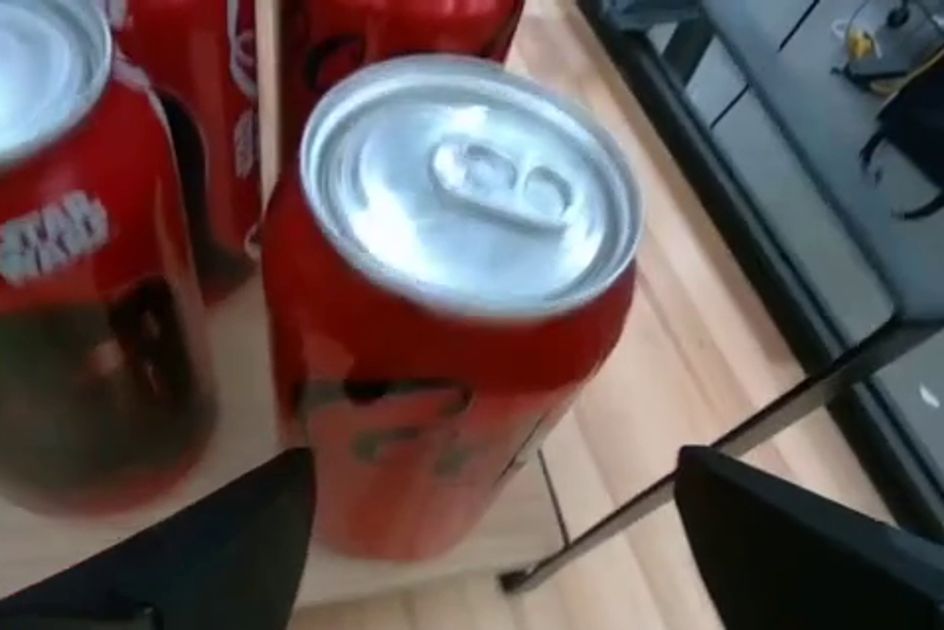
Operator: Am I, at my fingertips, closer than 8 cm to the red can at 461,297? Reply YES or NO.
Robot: YES.
